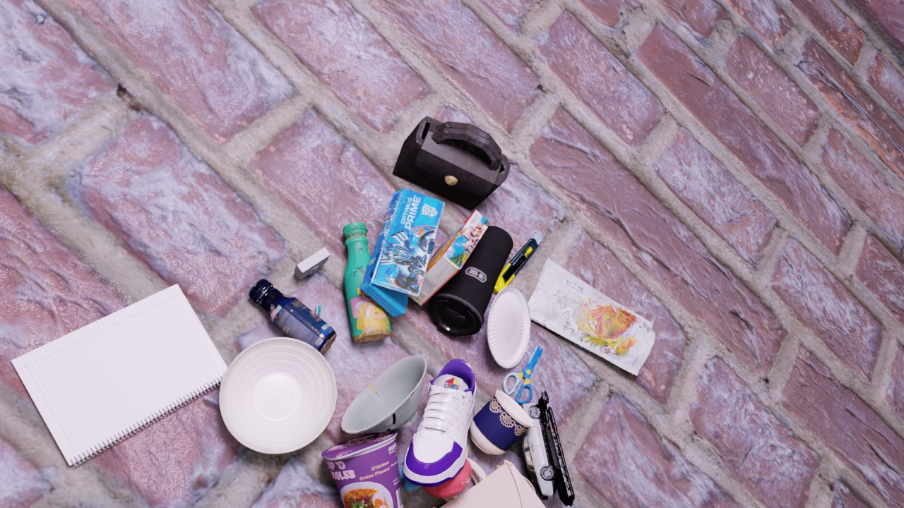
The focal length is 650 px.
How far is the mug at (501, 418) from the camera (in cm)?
114.7
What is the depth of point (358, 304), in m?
1.109
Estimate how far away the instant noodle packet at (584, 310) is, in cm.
132.9
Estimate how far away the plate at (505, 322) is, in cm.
121.9
